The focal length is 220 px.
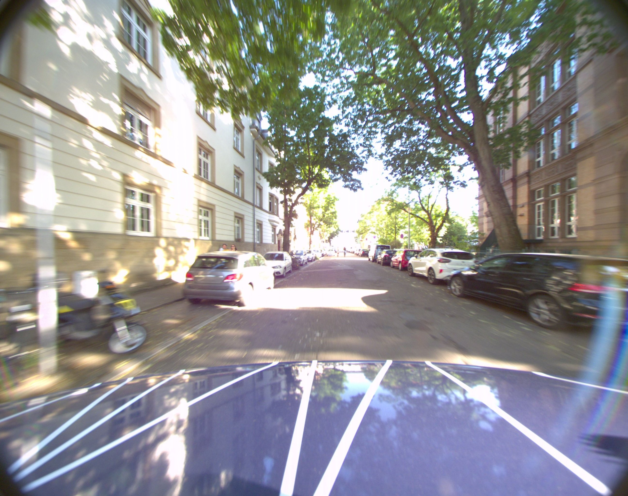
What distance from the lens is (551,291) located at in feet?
13.4

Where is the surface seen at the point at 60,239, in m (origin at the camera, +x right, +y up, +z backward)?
(-6.37, 0.27, -5.51)

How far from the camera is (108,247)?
21.7 feet

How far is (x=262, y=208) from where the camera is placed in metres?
19.9

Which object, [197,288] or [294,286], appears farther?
[294,286]

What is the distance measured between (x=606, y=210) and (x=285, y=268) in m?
15.7

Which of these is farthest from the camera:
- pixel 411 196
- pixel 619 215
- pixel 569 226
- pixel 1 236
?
pixel 411 196

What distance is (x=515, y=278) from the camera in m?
5.12

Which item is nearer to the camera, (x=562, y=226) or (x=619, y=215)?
(x=619, y=215)

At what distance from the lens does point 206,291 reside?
18.7ft

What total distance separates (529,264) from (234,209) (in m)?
14.4

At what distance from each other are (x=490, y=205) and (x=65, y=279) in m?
17.0

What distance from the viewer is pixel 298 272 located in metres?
16.1

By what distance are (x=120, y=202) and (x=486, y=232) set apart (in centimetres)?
2788

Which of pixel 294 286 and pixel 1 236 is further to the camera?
pixel 294 286

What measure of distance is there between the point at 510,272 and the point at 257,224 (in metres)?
17.1

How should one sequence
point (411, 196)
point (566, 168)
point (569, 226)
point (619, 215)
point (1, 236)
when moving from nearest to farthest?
1. point (1, 236)
2. point (619, 215)
3. point (566, 168)
4. point (569, 226)
5. point (411, 196)

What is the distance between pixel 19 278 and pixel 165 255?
4.03 meters

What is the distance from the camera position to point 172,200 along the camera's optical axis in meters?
9.22

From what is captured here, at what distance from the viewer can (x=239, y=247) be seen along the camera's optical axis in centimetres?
1519

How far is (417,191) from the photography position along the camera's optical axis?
76.1ft

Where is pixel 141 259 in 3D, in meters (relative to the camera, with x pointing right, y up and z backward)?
(-6.08, -0.32, -7.70)

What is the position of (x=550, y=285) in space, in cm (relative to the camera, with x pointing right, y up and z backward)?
(452, -67, -423)
